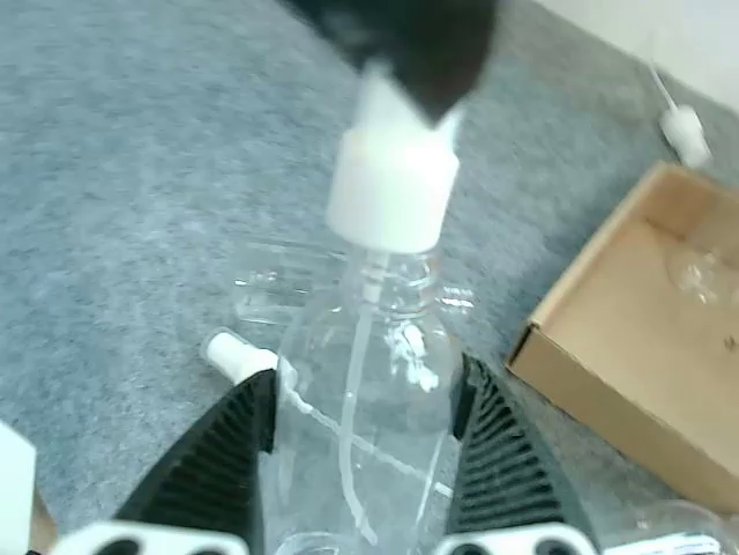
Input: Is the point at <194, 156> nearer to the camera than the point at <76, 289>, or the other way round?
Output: point at <76, 289>
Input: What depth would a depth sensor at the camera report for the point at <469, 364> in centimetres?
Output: 12.5
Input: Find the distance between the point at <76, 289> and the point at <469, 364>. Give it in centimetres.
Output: 22.5
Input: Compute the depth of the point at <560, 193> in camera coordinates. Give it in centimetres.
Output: 33.9
